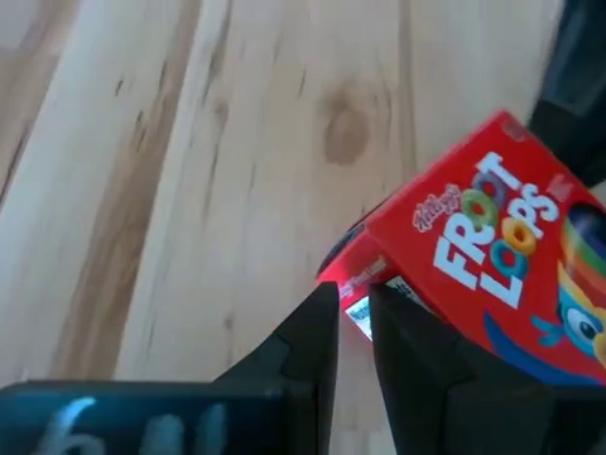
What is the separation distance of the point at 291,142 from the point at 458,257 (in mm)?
87

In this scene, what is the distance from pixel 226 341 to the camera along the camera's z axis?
0.424ft

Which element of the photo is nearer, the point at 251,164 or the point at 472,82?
the point at 251,164

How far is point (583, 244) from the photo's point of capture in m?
0.102

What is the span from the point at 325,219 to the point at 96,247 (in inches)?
2.99

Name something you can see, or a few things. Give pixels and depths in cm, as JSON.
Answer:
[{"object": "box", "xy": [510, 285], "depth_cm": 9.2}]

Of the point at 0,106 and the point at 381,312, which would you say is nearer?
the point at 381,312

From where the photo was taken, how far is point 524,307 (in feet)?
0.297

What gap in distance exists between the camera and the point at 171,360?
12.5cm

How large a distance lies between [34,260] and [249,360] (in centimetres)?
9.7

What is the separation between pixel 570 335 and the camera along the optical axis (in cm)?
9.0

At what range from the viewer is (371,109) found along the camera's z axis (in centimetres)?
17.0

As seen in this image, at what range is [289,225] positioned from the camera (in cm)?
14.6

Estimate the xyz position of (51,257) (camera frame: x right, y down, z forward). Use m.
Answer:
(-0.077, 0.009, 0.129)

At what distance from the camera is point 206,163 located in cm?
14.9

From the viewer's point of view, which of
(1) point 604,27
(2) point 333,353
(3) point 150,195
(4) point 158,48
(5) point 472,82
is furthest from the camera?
(5) point 472,82

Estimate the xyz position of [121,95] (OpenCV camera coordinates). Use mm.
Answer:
(-66, -48, 152)

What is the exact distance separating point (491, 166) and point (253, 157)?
8.4cm
